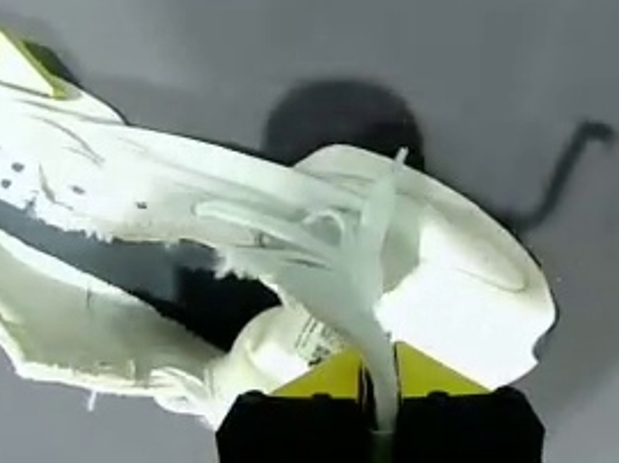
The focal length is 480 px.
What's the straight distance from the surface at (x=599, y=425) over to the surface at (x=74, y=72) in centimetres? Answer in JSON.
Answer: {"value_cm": 35.3}
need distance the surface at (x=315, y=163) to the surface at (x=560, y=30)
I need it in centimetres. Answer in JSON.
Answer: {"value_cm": 13.0}
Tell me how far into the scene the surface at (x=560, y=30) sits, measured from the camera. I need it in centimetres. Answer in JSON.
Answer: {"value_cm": 19.0}
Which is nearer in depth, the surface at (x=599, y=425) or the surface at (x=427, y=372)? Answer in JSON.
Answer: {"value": "surface at (x=427, y=372)"}
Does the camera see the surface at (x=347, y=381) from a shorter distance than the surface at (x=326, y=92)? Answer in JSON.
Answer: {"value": true}
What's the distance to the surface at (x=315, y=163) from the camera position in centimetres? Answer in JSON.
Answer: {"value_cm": 20.4}
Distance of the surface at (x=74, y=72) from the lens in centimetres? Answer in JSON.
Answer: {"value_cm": 20.9}
